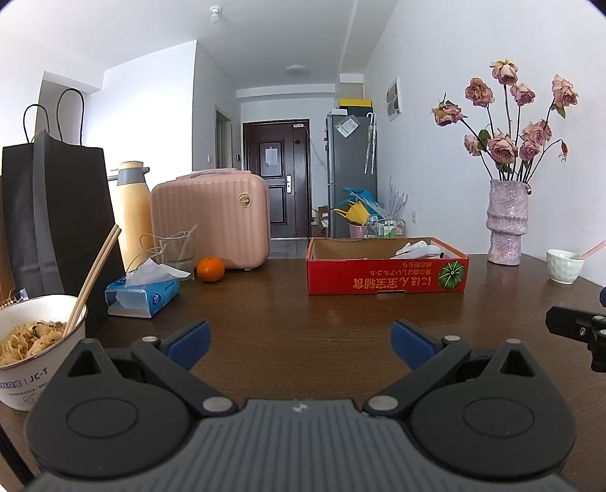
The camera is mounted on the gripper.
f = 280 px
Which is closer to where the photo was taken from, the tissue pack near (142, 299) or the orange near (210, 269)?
tissue pack
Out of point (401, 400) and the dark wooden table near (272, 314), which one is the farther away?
dark wooden table near (272, 314)
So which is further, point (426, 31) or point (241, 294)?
point (426, 31)
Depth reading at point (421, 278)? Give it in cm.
49.8
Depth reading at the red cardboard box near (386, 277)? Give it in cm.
50.3
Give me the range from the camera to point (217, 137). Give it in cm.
357.6
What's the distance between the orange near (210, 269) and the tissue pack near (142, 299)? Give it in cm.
19.6
